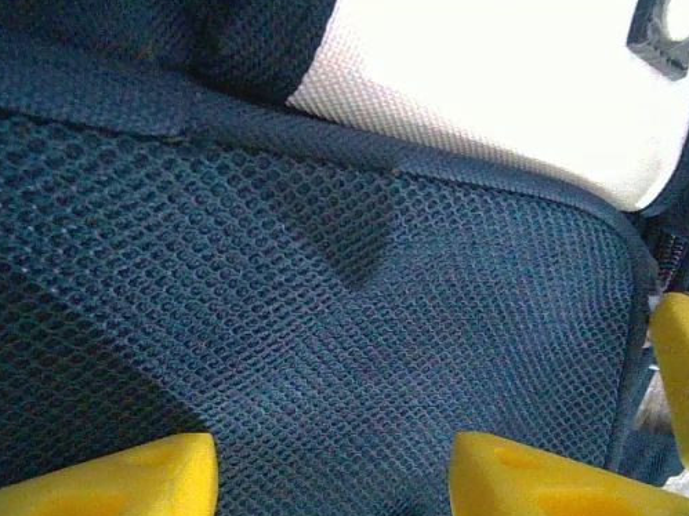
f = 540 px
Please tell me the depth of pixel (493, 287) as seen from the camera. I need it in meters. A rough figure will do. 0.11
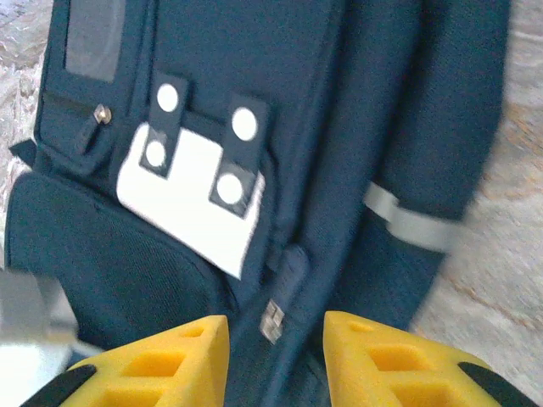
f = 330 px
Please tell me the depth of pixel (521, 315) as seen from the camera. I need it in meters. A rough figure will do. 0.14
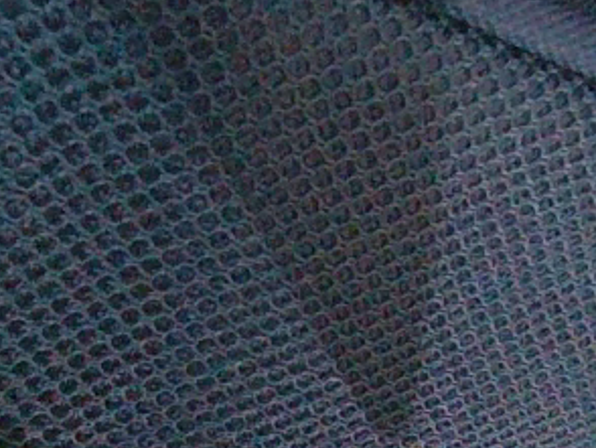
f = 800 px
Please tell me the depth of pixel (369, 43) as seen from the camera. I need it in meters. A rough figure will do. 0.09
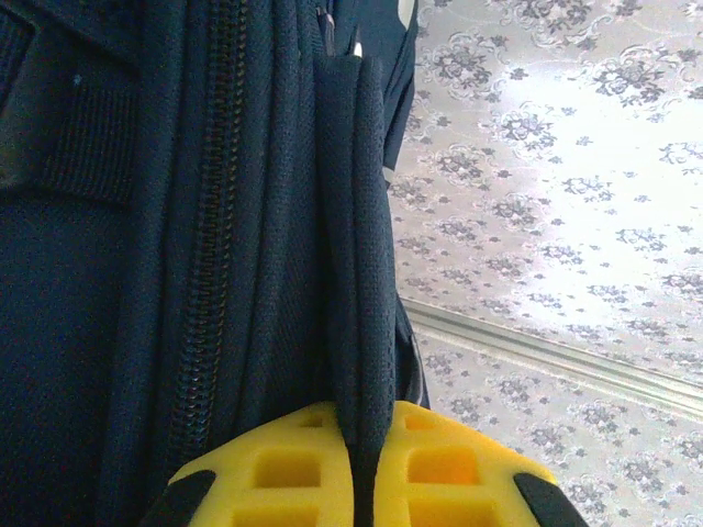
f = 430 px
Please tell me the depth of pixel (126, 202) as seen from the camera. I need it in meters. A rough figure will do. 0.08
